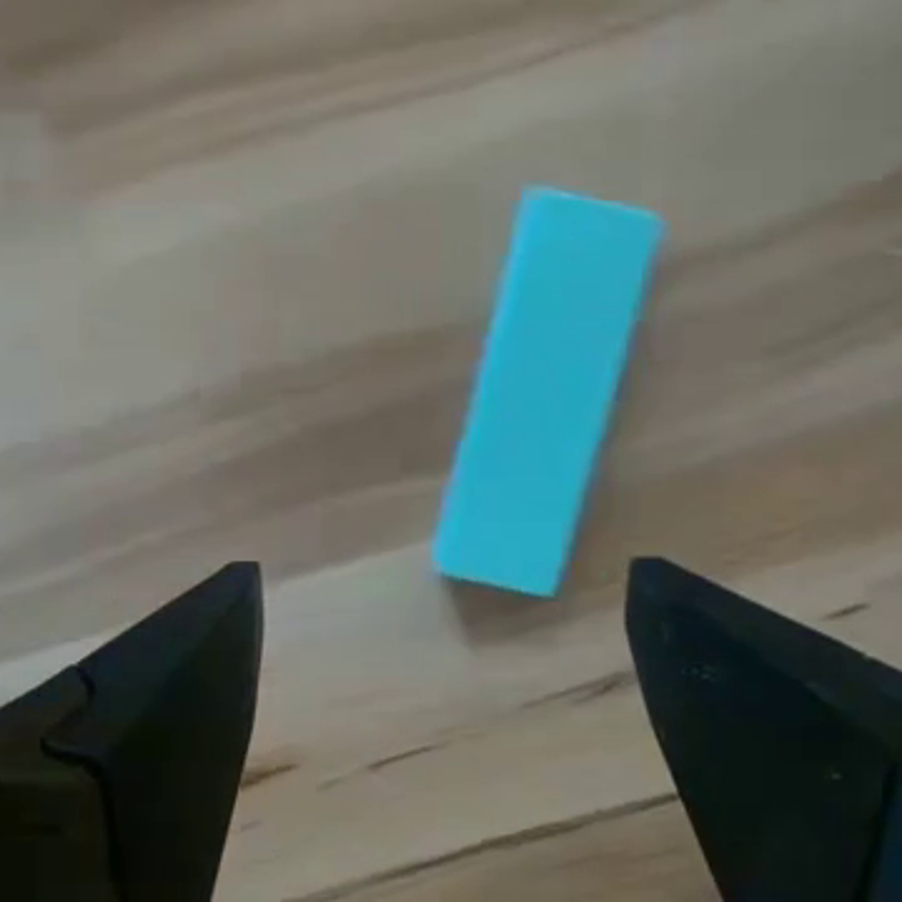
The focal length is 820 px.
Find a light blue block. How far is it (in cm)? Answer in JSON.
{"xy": [580, 259], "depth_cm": 18.2}
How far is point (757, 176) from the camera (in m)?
0.188
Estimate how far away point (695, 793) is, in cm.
8.7
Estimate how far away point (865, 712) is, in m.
0.064
